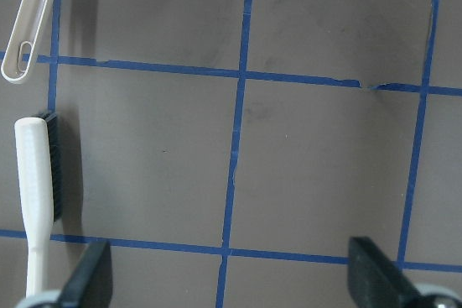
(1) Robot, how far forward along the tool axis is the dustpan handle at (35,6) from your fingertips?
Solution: 0.281 metres along the approach axis.
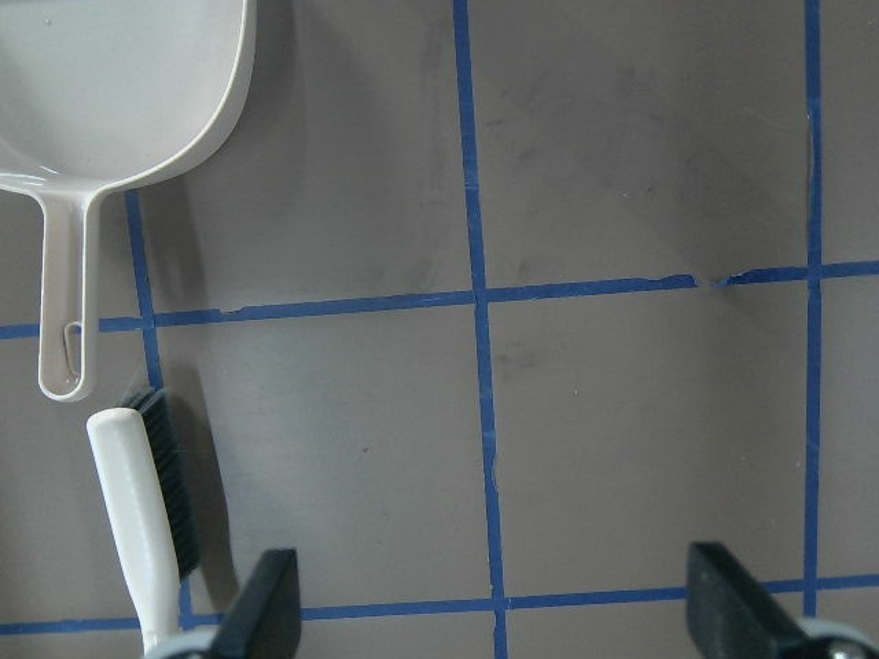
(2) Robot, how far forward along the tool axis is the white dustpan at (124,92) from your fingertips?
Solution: 0.303 metres along the approach axis.
